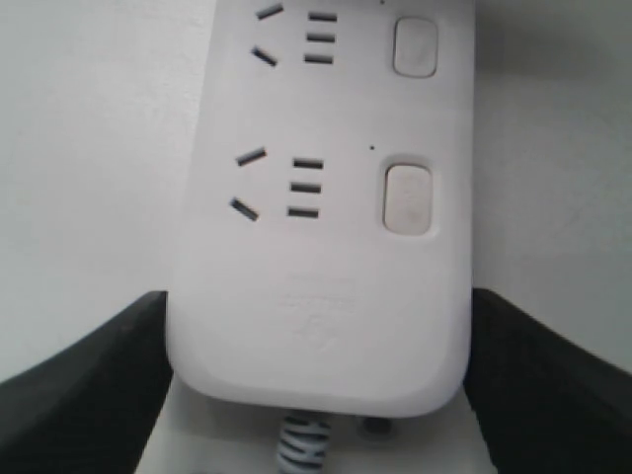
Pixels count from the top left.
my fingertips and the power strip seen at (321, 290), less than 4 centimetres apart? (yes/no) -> Yes.
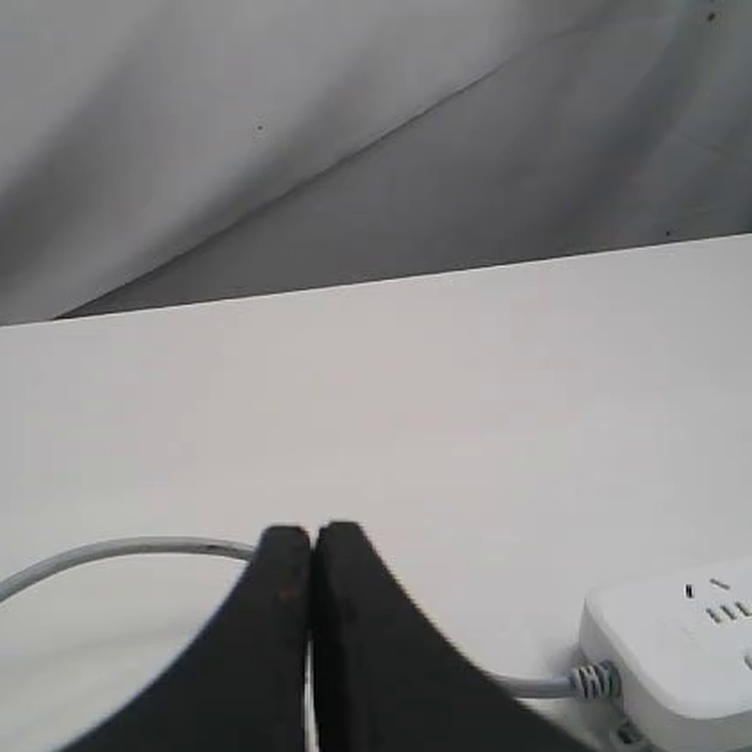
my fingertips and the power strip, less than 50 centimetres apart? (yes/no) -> Yes.
